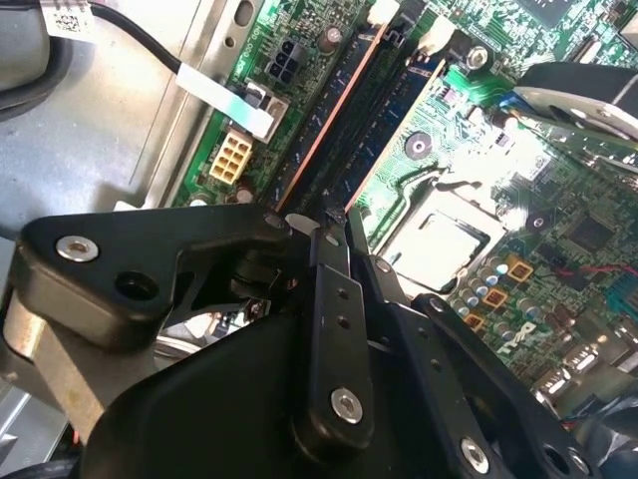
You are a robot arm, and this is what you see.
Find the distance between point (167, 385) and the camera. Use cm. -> 6.0 centimetres
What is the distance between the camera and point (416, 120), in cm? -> 16.2 centimetres
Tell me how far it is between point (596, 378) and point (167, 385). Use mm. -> 243 millimetres
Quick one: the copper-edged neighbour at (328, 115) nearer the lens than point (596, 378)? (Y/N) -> Y
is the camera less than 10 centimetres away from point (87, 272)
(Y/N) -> Y
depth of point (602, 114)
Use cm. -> 10.4 centimetres
